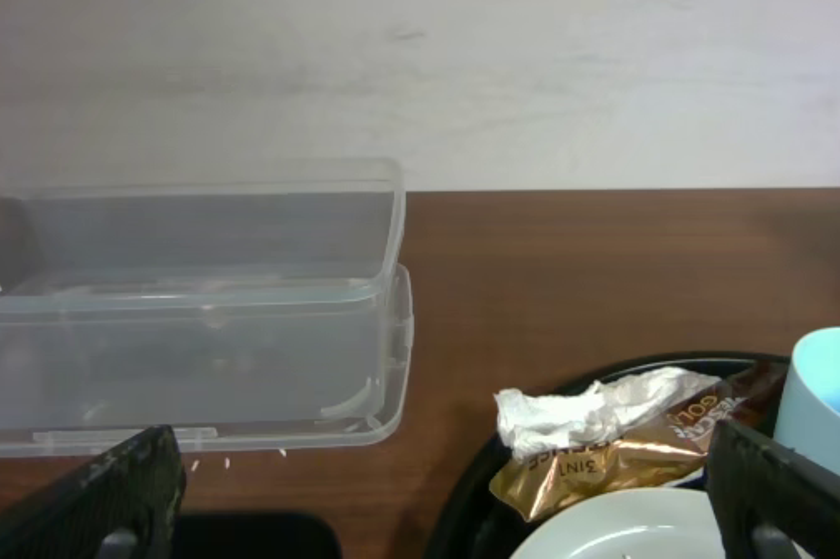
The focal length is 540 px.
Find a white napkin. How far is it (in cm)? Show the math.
Pixel: (549, 423)
Edges: (497, 426), (683, 400)
Span in pixels = √((683 − 497)² + (426 − 400)²) = 188 px
Physical span ≈ 9.8 cm
Depth = focal length × physical span / span in pixels = 540 × 9.8 / 188 = 28.1 cm
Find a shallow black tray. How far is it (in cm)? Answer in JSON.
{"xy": [483, 531], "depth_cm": 25.2}
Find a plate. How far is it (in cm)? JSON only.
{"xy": [641, 523], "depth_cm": 25.1}
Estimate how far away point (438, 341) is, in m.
0.391
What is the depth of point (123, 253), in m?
0.454
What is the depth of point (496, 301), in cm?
43.4
